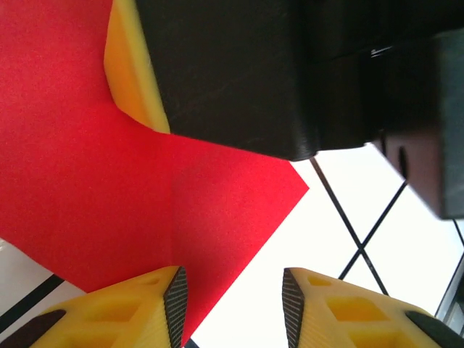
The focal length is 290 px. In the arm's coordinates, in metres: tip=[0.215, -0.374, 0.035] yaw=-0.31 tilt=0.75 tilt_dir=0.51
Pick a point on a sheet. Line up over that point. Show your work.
Sheet: pixel (87, 181)
Spot straight below the gripper: (200, 264)
Offset right in the picture: about -0.042 m
Offset up in the picture: about 0.032 m
Picture right, in the arm's axes = (cos(yaw), sin(yaw)) = (cos(-0.31), sin(-0.31)) = (0.952, -0.305)
Picture up, in the arm's axes = (-sin(yaw), cos(yaw)) = (0.305, 0.952)
Move = offset right * picture right + offset up * picture up = -0.042 * (0.952, -0.305) + 0.032 * (0.305, 0.952) = (-0.030, 0.043) m
New position = tip + move = (0.215, -0.374) + (-0.030, 0.043) = (0.185, -0.331) m
Length of the move = sqrt((-0.030)^2 + 0.043^2) = 0.052 m
Lined up before moving (within 0.02 m)? 0.052 >= 0.02, so no
